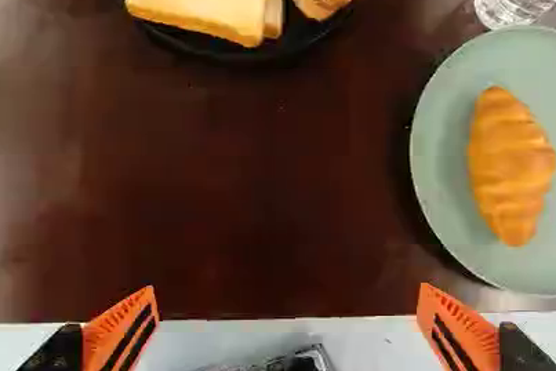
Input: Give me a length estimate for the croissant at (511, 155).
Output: I'd put the croissant at (511, 155) at 11.9 cm.
